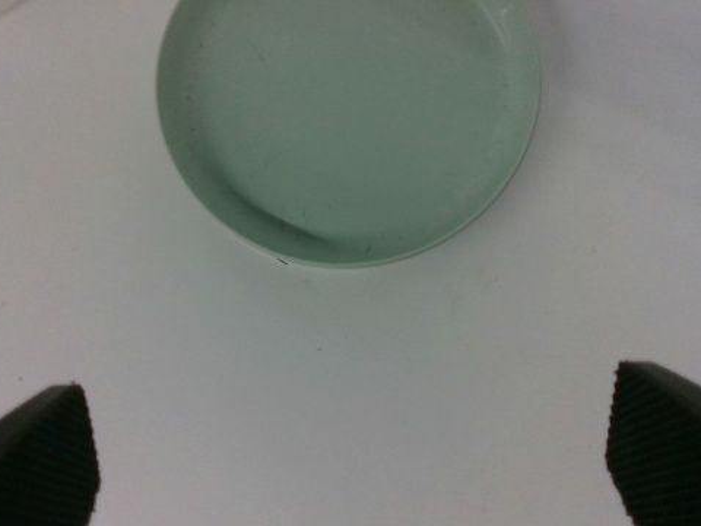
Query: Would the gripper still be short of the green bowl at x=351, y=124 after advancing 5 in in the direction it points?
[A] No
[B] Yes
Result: [B] Yes
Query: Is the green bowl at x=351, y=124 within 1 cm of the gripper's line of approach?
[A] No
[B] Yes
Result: [A] No
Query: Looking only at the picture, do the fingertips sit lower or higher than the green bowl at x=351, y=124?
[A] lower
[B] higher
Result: [A] lower
